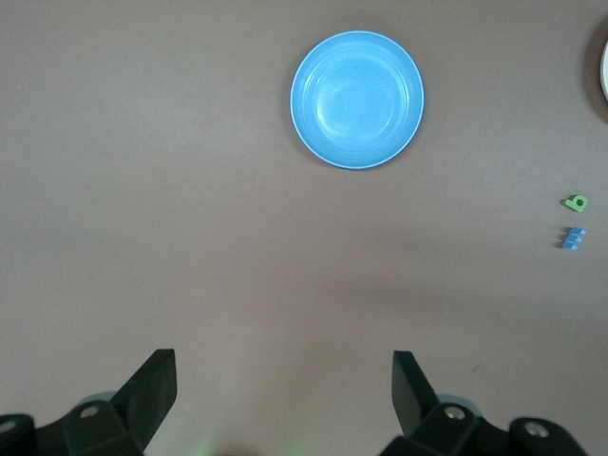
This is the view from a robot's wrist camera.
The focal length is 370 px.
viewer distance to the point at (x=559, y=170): 586 millimetres
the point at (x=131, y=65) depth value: 568 millimetres
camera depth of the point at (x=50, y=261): 621 millimetres
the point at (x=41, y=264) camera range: 622 millimetres
